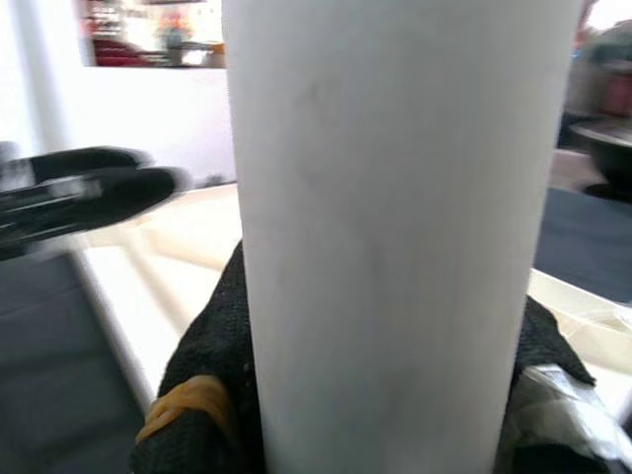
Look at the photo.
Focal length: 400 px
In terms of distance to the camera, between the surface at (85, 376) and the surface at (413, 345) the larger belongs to the surface at (85, 376).
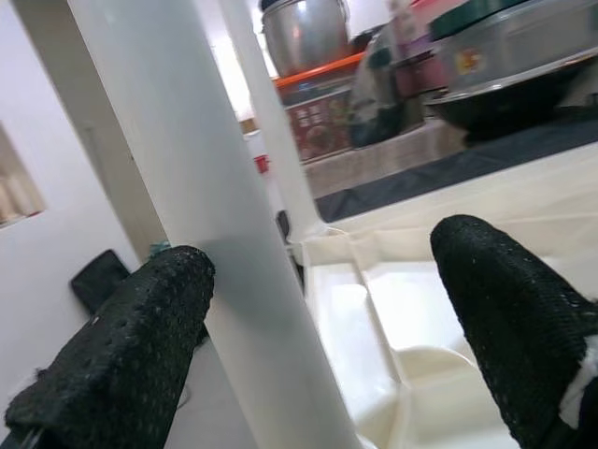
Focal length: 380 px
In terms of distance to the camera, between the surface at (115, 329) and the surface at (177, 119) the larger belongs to the surface at (177, 119).
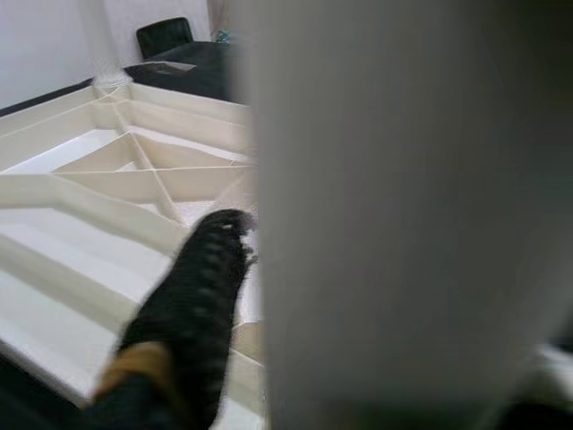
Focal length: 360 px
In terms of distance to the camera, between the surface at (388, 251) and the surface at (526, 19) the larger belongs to the surface at (388, 251).
